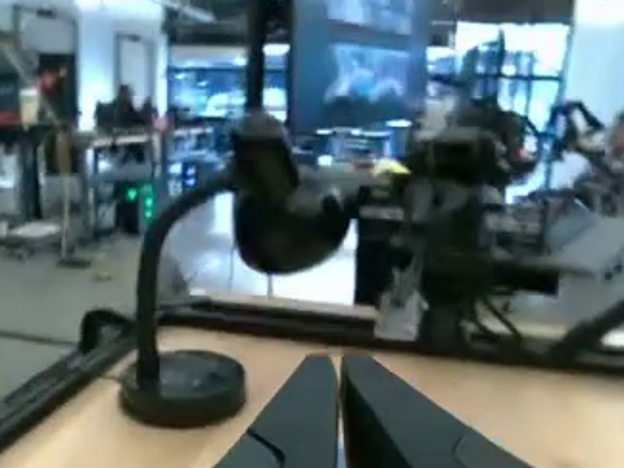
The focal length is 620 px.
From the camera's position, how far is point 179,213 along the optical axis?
0.583 meters

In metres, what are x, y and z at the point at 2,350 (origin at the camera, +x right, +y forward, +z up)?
(-1.457, 2.808, -0.547)

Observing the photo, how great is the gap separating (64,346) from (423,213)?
2.721 meters

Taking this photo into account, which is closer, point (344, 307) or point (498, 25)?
point (344, 307)

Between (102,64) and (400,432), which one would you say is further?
(102,64)

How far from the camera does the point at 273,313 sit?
837 mm

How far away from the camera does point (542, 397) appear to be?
65.6 centimetres

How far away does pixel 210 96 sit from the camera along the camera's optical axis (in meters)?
4.862

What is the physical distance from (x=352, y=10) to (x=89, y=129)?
370.0 centimetres

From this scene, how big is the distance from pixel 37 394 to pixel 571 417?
521 millimetres

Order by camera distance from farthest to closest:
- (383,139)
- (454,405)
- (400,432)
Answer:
1. (383,139)
2. (454,405)
3. (400,432)

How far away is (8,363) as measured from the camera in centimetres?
267.0

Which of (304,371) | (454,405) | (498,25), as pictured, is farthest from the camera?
(498,25)

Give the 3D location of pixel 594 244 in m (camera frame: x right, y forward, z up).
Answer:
(0.481, 1.094, -0.020)

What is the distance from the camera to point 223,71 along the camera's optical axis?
484.1cm

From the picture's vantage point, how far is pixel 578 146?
4.401 metres

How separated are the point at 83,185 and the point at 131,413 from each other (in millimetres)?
4572

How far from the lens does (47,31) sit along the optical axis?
4821 millimetres

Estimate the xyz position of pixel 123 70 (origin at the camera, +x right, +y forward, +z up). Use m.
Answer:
(-1.515, 4.958, 1.313)

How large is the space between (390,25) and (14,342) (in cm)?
234.9

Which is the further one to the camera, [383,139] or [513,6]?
[513,6]

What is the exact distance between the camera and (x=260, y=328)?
798mm

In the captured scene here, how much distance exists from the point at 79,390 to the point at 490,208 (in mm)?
444
